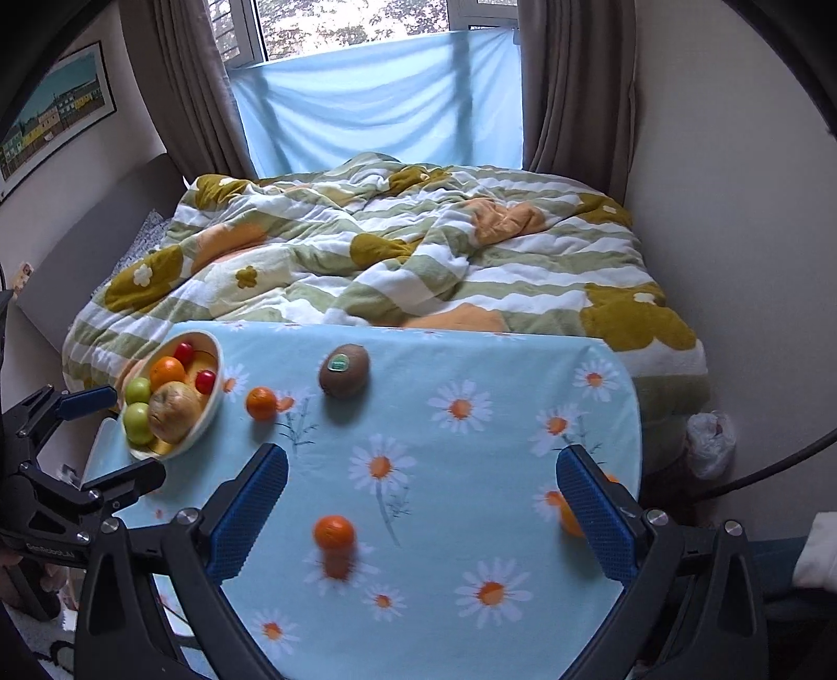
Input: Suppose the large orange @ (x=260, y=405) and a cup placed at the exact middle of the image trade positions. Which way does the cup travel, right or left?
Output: left
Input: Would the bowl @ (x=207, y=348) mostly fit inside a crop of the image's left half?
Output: yes
